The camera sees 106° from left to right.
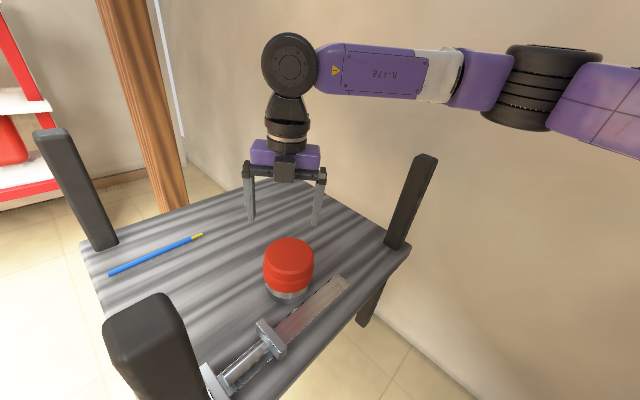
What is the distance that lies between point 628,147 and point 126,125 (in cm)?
269.9

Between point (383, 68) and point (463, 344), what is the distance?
4.122 ft

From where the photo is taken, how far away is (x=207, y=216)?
0.75 metres

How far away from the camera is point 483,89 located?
32.8cm

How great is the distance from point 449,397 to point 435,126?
48.04 inches

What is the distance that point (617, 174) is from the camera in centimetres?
61.0

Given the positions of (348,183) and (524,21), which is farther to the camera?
(348,183)

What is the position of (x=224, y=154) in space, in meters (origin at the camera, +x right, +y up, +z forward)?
(-0.811, 0.386, 2.063)

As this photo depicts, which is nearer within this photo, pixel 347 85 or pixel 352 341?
pixel 347 85

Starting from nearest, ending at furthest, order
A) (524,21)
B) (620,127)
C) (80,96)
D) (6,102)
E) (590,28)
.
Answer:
(620,127) → (590,28) → (524,21) → (6,102) → (80,96)

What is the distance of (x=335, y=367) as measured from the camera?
3.840 feet

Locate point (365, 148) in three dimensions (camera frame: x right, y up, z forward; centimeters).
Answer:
(20.4, 23.1, 108.9)

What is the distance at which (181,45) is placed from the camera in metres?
1.93

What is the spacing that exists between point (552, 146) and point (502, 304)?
1.942 ft

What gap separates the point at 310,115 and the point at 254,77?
49.5 cm

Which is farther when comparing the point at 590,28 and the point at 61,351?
the point at 61,351

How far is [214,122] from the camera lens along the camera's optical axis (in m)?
1.99

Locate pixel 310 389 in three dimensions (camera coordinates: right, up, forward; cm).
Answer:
(-4.2, -84.7, 108.6)

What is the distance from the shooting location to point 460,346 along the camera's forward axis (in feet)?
3.62

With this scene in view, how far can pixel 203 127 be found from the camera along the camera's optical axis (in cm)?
216.4

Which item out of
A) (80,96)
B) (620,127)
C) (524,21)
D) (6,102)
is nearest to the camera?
(620,127)

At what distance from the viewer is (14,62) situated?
1.05m

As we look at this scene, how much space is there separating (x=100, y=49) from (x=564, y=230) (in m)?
2.75
